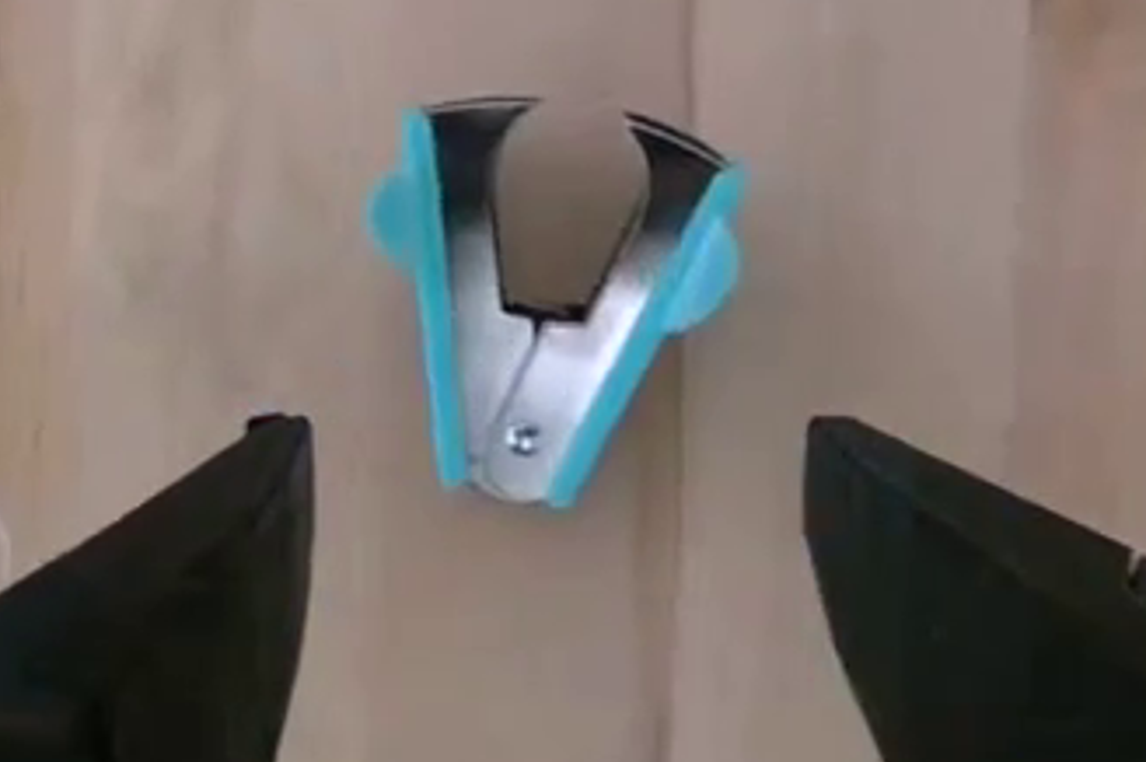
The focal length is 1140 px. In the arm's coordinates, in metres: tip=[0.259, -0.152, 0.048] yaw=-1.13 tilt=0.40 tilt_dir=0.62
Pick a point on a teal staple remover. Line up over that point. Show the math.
Teal staple remover: at (532, 368)
Going straight down, the gripper lands at: (569, 435)
Error right in the picture ≈ -0.005 m
Error up in the picture ≈ 0.009 m
Picture right, in the arm's axes = (cos(yaw), sin(yaw)) = (cos(-1.13), sin(-1.13)) = (0.427, -0.904)
Picture up, in the arm's axes = (-sin(yaw), cos(yaw)) = (0.904, 0.427)
Move = error right × picture right + error up × picture up = -0.005 × (0.427, -0.904) + 0.009 × (0.904, 0.427) = (0.006, 0.008) m
Goal = tip + move = (0.259, -0.152) + (0.006, 0.008) = (0.265, -0.144) m
Length of the move = √(0.006² + 0.008²) = 0.010 m
Lined up already (within 0.02 m)? 0.010 < 0.02, so yes
